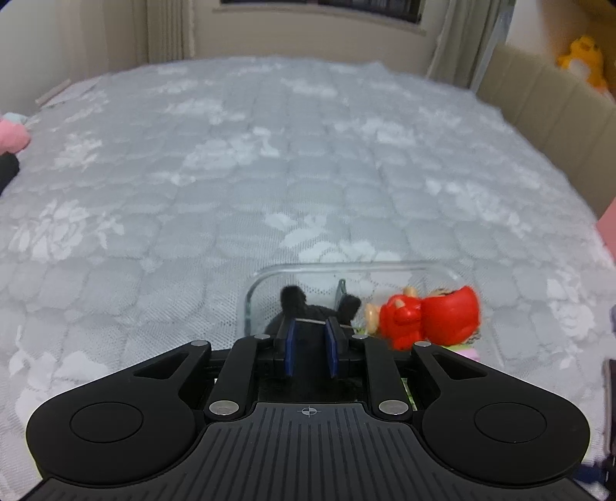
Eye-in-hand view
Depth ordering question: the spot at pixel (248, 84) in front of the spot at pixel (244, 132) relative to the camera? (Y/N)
N

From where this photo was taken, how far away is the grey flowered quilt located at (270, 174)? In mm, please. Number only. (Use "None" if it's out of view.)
394

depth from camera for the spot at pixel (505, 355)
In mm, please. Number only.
237

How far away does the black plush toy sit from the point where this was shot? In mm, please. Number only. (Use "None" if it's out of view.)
174

